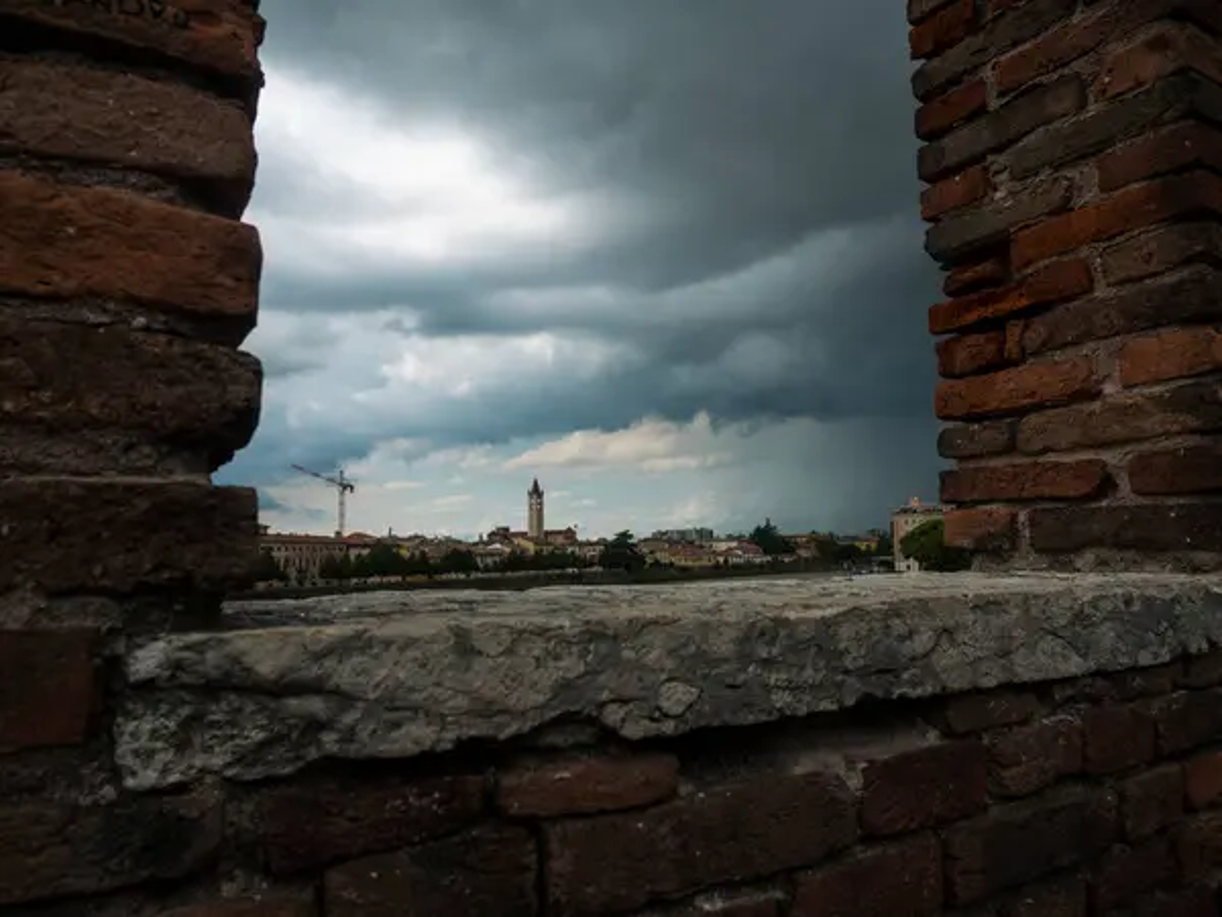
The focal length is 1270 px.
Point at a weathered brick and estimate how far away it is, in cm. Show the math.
Position in the image: (359, 816)
Opposite edges: (257, 832), (481, 797)
Size in the image = sqrt((481 - 257)**2 + (832 - 797)**2) = 227 px
Real size ~ 24.0 cm
Depth = focal length * real size / size in the image = 1270 * 24.0 / 227 = 134.3 cm
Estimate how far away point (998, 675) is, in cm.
140.5
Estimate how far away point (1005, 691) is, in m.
1.41
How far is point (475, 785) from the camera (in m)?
1.35
